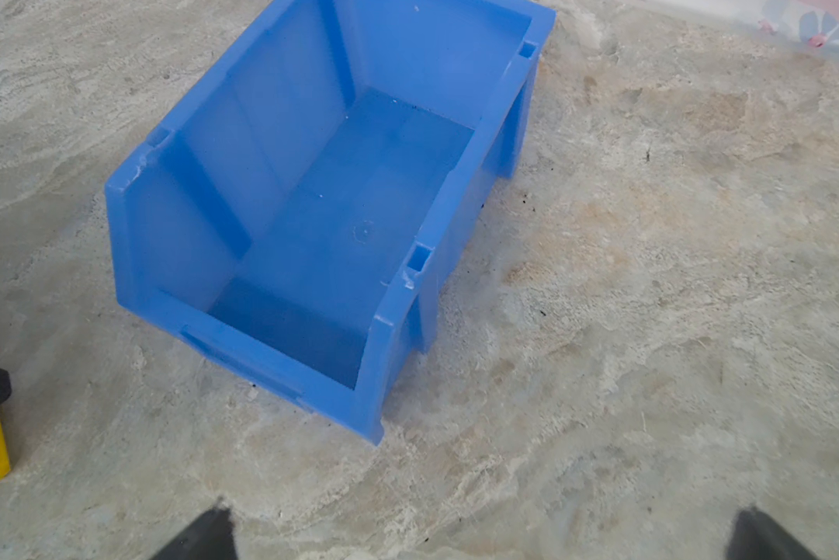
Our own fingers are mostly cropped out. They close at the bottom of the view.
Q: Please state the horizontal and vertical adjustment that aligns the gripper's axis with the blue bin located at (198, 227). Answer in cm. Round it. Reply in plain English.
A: It's 17cm left and 4cm down in the gripper's frame.
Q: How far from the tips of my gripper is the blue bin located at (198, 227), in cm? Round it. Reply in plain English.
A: Close to 27cm.
